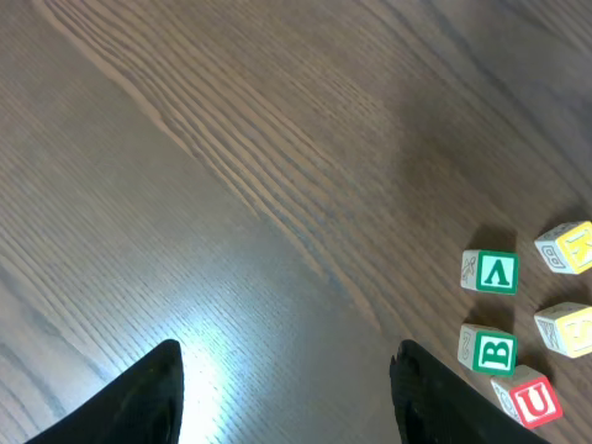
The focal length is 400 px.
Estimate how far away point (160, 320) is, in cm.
34.0
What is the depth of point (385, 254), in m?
0.332
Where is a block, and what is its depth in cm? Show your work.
Position in the image: (567, 322)
Endpoints: (561, 304), (581, 355)
Apparent size = sqrt((581 - 561)**2 + (355 - 304)**2) = 55 px
Physical size ~ 3.9 cm
Depth = focal length * physical size / apparent size = 400 * 3.9 / 55 = 28.4 cm
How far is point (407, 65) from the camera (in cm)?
34.3
